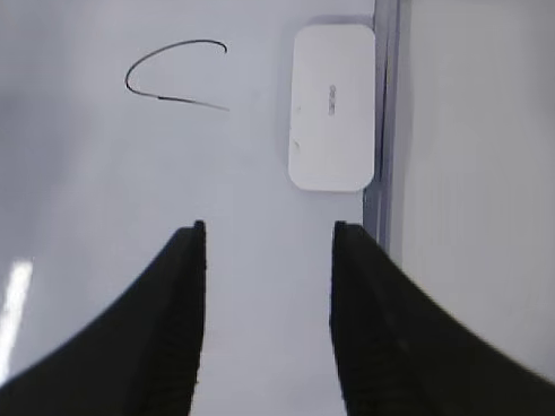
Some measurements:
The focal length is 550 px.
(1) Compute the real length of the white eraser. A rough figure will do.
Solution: ~0.13 m
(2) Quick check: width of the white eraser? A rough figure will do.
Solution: ~0.06 m
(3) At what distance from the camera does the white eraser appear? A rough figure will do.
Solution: ~0.40 m
